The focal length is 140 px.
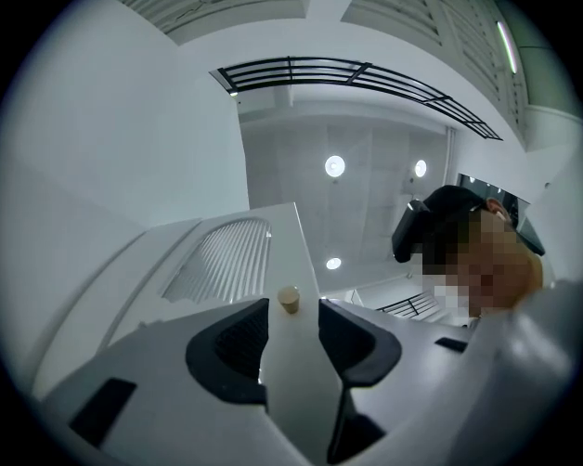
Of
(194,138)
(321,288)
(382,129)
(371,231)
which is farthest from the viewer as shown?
(321,288)

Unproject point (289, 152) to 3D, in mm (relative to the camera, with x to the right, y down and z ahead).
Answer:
(-65, -2324, 3717)

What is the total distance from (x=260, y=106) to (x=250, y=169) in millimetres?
1908

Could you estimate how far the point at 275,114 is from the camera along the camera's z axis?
2.43 meters

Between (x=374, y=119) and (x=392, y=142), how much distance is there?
51.27 inches

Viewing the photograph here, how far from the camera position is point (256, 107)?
2.33 metres

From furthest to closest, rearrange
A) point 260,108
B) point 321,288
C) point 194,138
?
point 321,288 → point 260,108 → point 194,138

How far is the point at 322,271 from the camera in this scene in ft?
19.34

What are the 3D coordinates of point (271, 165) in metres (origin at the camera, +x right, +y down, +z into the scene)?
(-0.594, -2.012, 3.915)

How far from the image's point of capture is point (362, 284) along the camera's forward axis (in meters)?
5.90

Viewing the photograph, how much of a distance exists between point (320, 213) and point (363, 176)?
6.162ft

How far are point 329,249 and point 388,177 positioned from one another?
342.2 centimetres

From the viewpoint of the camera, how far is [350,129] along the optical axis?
326.9 centimetres

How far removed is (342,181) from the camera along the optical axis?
415.1 cm

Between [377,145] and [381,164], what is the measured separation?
63.5 centimetres

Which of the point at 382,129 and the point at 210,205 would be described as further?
the point at 382,129

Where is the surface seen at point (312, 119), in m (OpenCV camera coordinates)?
(0.513, -2.784, 2.847)

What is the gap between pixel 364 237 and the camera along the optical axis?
524.2cm

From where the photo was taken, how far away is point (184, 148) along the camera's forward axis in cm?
57.9

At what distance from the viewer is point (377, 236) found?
522.0cm

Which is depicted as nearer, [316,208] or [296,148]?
[296,148]

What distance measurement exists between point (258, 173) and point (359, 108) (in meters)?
3.23

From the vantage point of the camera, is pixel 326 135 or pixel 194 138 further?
pixel 326 135
